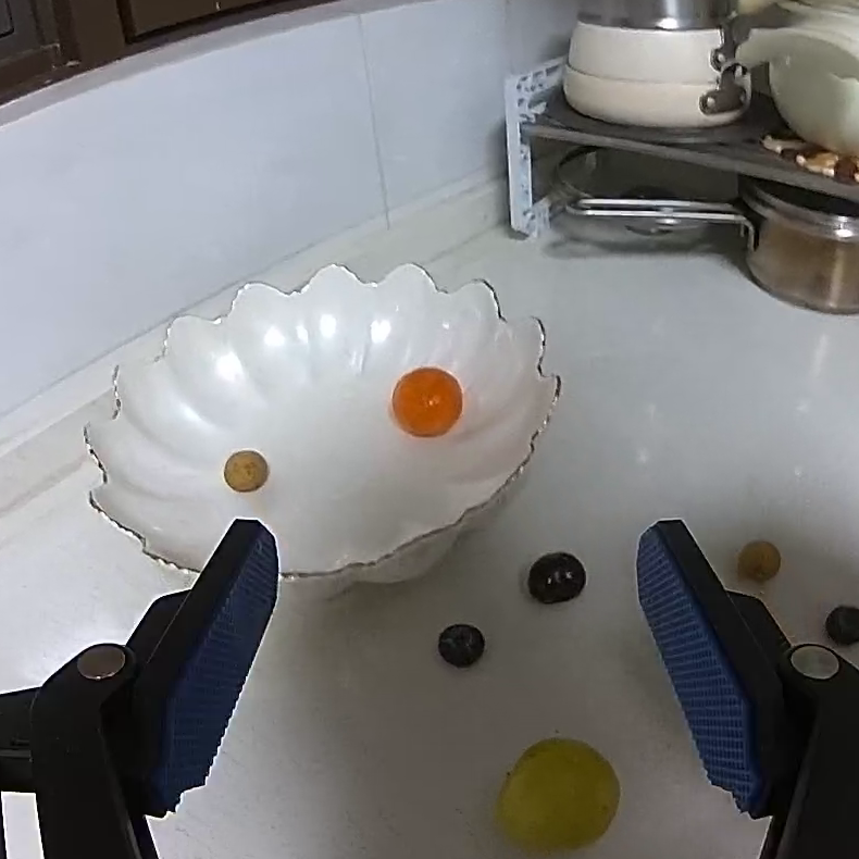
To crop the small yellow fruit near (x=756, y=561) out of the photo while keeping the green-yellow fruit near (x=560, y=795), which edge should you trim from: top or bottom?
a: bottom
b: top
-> b
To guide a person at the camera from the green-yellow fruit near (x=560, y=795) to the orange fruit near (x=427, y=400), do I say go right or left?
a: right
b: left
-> b
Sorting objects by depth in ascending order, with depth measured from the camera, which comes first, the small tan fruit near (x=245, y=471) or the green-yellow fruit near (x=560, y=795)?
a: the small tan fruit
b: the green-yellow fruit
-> b
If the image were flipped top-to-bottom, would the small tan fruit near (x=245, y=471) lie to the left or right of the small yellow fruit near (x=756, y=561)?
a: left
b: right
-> a
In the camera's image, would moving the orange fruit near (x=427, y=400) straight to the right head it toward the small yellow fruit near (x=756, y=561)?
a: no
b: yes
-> b
